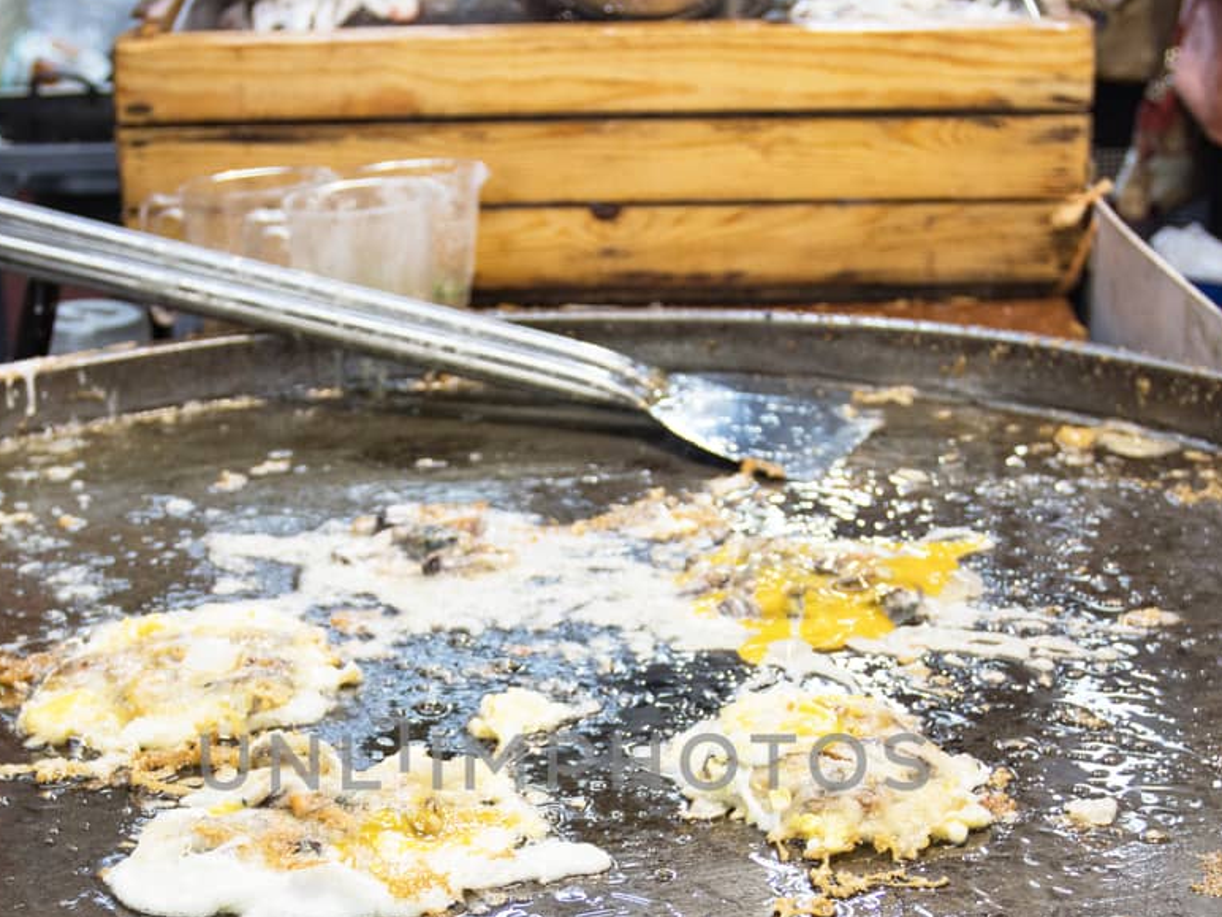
**Question:** Give me the longest visible dimension of the wooden slat at (605, 67). [m]
**Answer:** roughly 0.51 m

**Question:** How much is the distance from the metal spatula at (432, 333) to the wooden slat at (605, 67) in m?
**Answer:** roughly 0.32 m

**Question:** the wooden slat at (605, 67) or the metal spatula nearer to camera
**Answer:** the metal spatula

